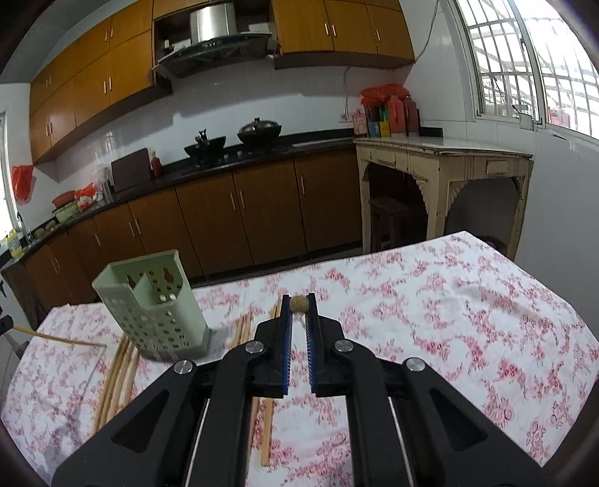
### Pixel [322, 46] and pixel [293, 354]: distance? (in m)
around 1.788 metres

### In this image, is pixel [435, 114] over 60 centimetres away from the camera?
yes

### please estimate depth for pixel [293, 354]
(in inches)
around 11.0 inches

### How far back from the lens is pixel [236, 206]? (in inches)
around 54.8 inches

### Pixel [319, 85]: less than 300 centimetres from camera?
yes

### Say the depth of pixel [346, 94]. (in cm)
around 168.8 centimetres

